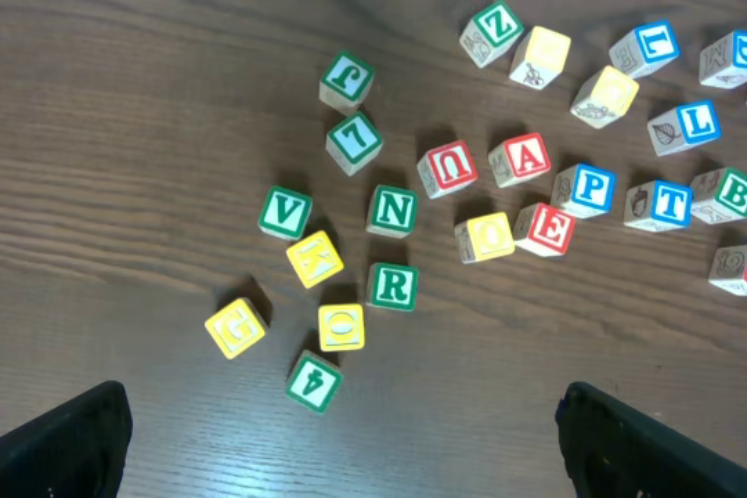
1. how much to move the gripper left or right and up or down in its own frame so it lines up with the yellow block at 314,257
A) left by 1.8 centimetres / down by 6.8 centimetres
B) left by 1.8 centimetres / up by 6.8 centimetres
A
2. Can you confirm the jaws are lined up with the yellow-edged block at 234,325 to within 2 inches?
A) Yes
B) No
B
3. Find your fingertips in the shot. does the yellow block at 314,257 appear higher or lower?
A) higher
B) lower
A
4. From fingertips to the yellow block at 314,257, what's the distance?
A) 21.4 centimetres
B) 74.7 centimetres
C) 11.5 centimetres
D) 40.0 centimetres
A
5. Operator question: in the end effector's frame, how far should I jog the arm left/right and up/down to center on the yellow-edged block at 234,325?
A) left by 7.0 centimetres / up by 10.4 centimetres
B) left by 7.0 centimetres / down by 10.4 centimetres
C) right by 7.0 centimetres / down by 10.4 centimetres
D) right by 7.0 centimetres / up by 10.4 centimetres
B
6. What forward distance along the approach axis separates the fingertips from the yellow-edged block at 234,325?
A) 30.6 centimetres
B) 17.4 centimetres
B
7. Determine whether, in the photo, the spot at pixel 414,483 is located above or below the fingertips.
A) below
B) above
A
